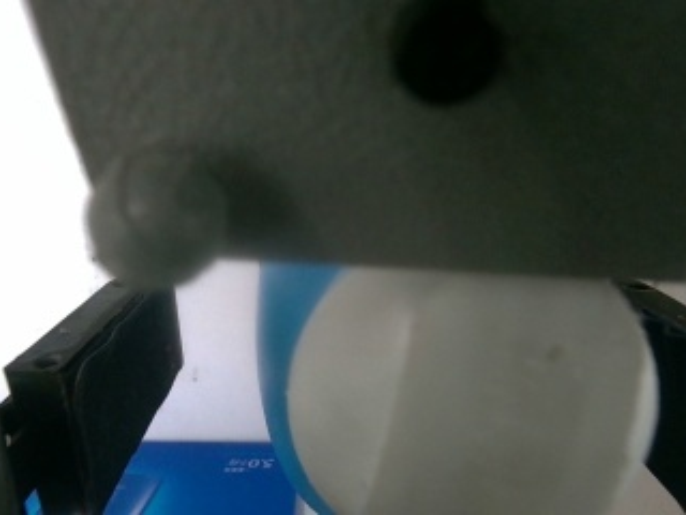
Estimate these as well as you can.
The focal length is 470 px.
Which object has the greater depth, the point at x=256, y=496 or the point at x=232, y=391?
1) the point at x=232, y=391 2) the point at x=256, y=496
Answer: 1
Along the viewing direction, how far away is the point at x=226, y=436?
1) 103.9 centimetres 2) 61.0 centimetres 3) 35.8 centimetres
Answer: 3
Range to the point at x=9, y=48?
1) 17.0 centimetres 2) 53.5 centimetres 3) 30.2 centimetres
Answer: 3
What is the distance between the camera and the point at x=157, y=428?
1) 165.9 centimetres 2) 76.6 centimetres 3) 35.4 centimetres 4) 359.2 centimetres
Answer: 3
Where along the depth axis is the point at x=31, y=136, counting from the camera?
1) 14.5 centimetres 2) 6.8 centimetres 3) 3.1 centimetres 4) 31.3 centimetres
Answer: 4
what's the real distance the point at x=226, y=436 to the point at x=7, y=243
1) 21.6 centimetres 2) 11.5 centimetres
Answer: 1
